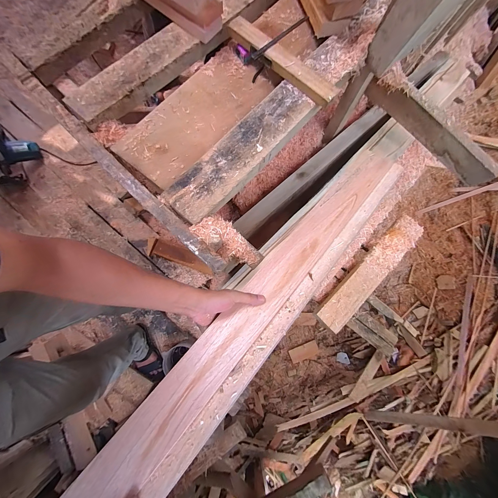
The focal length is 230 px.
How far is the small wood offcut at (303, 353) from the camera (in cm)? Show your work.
Opposite edges: (290, 359), (318, 347)
True size ≈ 21.4 cm
Size in the image = √((318 − 290)² + (359 − 347)²) = 30 px
Distance = focal length × true size / size in the image = 230 × 21.4 / 30 = 164.1 cm
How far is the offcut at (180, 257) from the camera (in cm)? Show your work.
Opposite edges: (147, 251), (212, 272)
True size ≈ 34.1 cm
Size in the image = √((212 − 147)² + (272 − 251)²) = 68 px
Distance = focal length × true size / size in the image = 230 × 34.1 / 68 = 115.3 cm
